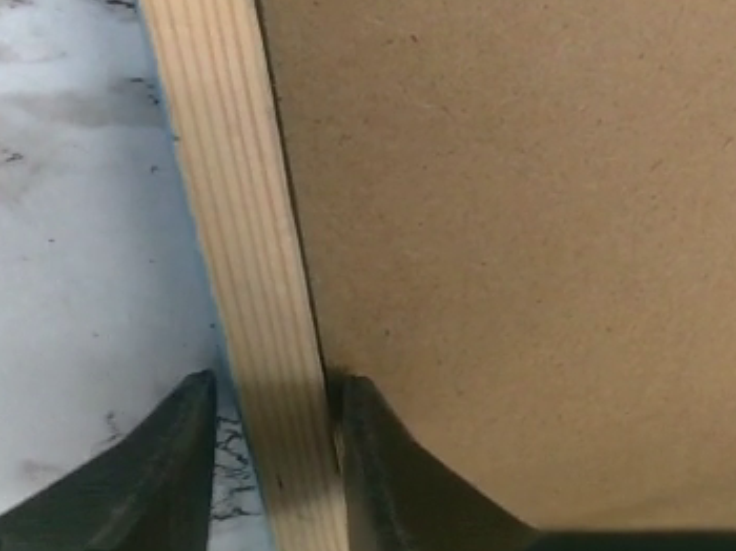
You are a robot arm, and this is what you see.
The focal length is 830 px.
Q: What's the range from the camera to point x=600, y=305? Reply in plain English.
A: As far as I can tell, point x=600, y=305 is 15.8cm from the camera.
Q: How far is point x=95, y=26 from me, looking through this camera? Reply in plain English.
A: Point x=95, y=26 is at a depth of 12.0cm.
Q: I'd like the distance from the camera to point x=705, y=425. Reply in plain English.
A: From the lens, point x=705, y=425 is about 18.1cm away.
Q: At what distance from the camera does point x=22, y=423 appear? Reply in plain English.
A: The distance between the lens and point x=22, y=423 is 14.4cm.
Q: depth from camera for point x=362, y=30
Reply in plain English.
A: From the viewpoint of this photo, point x=362, y=30 is 12.4cm away.
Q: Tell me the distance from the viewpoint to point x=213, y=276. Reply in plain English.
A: The z-distance from the camera to point x=213, y=276 is 12.7cm.
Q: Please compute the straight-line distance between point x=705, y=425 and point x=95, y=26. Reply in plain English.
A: Going straight from point x=705, y=425 to point x=95, y=26 covers 14.6cm.
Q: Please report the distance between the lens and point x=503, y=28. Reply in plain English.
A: The range from the camera to point x=503, y=28 is 12.9cm.
